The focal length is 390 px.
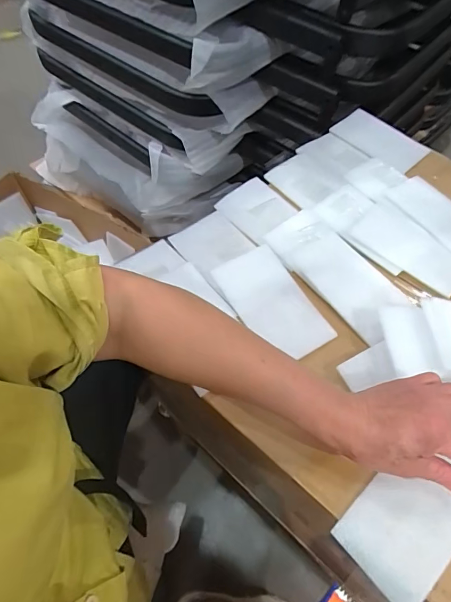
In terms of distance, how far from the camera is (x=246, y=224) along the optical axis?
0.502m

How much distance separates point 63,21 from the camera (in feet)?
2.740

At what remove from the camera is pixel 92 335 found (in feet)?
0.857

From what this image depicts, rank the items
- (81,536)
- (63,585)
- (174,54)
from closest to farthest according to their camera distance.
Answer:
(63,585) < (81,536) < (174,54)

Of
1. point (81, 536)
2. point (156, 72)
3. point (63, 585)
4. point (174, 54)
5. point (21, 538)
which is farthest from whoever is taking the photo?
point (156, 72)

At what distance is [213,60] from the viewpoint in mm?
628

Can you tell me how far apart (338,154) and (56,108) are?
76.7 centimetres

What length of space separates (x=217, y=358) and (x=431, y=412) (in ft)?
0.517

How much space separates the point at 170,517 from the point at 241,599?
25.6 cm

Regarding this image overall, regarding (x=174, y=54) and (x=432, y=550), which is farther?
(x=174, y=54)

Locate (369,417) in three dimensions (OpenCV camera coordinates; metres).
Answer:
(0.106, 0.085, 0.271)

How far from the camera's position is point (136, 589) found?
0.384 m

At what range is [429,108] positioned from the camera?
1116 mm

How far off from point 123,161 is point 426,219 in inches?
28.60

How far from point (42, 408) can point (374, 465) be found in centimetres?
21.9

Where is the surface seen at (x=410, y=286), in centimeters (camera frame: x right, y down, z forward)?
(22.5, -1.7, 44.4)

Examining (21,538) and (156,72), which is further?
(156,72)

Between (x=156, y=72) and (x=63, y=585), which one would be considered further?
(x=156, y=72)

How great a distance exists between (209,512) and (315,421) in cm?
64.0

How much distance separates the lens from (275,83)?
717mm

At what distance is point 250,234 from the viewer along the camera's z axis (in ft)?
1.614

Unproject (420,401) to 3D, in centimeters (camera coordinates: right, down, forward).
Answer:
(14.5, 7.5, 27.1)

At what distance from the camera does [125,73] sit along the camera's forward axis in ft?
2.569
